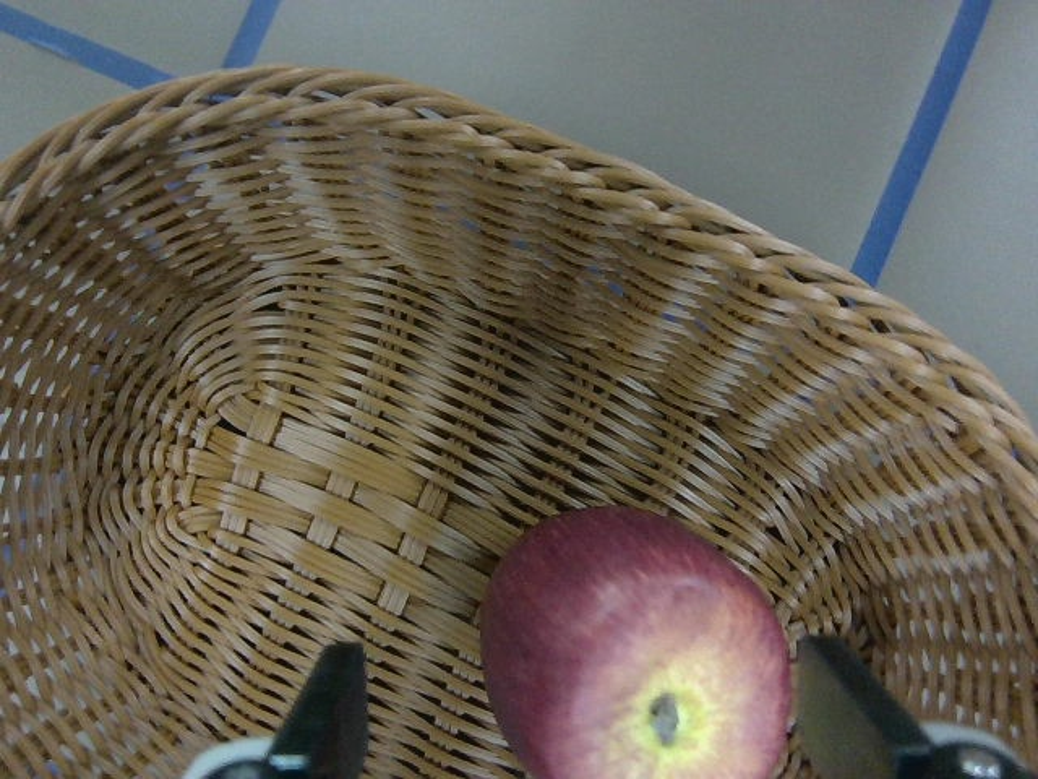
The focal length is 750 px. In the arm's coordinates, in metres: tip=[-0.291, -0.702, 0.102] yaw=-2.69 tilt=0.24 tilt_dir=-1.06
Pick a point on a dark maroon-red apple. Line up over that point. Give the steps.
Dark maroon-red apple: at (636, 653)
Going straight down, the gripper lands at: (573, 639)
Offset right in the picture ~ 0.015 m
Offset up in the picture ~ -0.003 m
Picture right, in the arm's axes = (cos(yaw), sin(yaw)) = (cos(-2.69), sin(-2.69)) = (-0.900, -0.436)
Picture up, in the arm's axes = (-sin(yaw), cos(yaw)) = (0.436, -0.900)
Move = offset right * picture right + offset up * picture up = 0.015 * (-0.900, -0.436) + (-0.003) * (0.436, -0.900) = (-0.015, -0.004) m
Goal = tip + move = (-0.291, -0.702) + (-0.015, -0.004) = (-0.306, -0.706) m
Distance to move = sqrt((-0.015)**2 + (-0.004)**2) = 0.016 m
Already lined up (within 0.02 m)? 0.016 < 0.02, so yes
